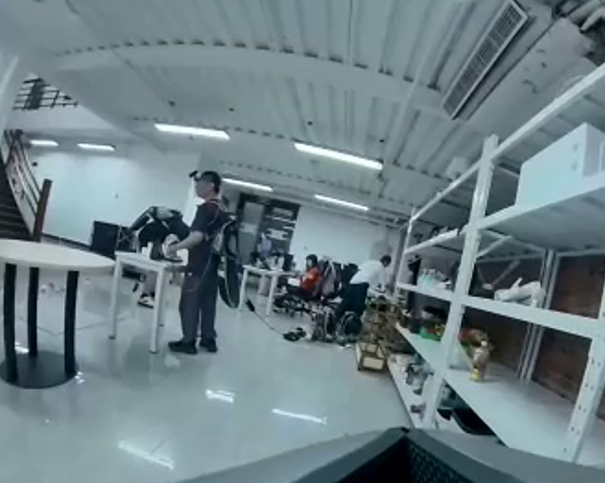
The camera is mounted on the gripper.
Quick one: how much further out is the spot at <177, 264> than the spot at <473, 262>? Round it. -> 1.3 m
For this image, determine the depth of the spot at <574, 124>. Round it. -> 0.8 m
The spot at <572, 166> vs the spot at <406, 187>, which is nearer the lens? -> the spot at <572, 166>
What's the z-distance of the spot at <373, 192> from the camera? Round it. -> 5.1 m
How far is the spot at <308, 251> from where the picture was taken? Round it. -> 5.4 m
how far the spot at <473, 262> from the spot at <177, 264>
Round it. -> 2.4 m
